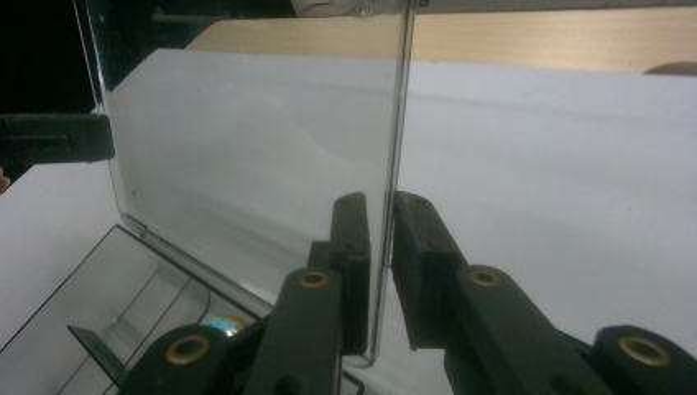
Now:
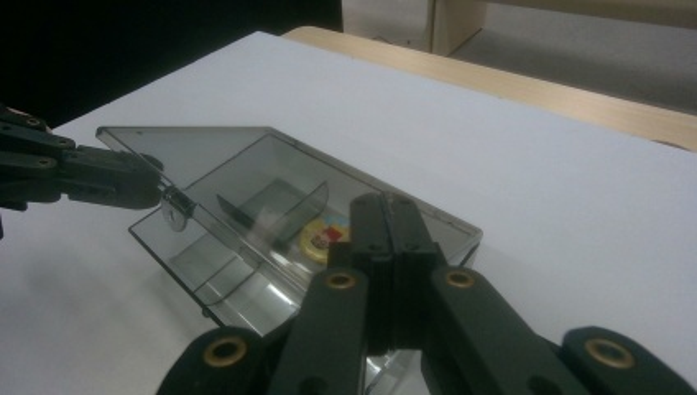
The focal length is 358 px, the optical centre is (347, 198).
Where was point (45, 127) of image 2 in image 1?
moved
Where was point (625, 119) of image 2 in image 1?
[616, 41]
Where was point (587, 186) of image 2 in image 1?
[565, 181]
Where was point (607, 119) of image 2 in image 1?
[589, 48]
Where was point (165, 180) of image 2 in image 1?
moved
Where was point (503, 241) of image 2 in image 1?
hidden
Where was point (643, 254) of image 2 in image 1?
[665, 293]
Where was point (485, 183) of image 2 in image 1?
hidden
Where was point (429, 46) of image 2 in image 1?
out of view
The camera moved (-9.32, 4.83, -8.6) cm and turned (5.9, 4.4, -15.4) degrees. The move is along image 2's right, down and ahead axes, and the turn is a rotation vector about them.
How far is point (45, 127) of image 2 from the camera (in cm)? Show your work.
In image 1: it moved, so can't triangulate
Depth by eye: about 18.4 cm
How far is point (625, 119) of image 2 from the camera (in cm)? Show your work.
In image 1: (616, 41)
Lens distortion: small
Without the rotation = (616, 41) rotated by (-5.9, -4.4, 15.4) degrees = (593, 156)
Shift in y = 156 - 119 = 37 px
Pixels from centre = 156 - 198 = -42 px
Depth = (focal length * move down - pixels from centre * move ahead) / shift = (358 * 4.83 - (-42) * (-8.6)) / 37 = (1729.14 - 361.2) / 37 = 1367.94 / 37 = 37.0 cm
